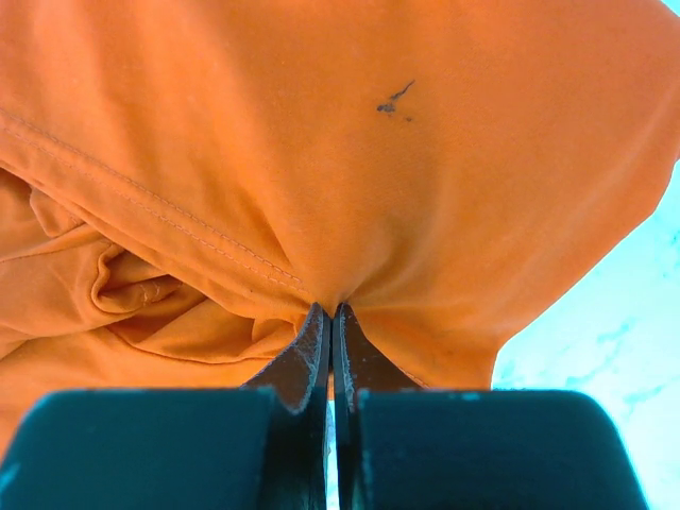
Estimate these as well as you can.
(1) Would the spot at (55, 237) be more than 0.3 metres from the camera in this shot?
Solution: no
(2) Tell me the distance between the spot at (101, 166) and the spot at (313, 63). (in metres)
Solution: 0.090 metres
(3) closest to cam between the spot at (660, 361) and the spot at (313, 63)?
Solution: the spot at (313, 63)
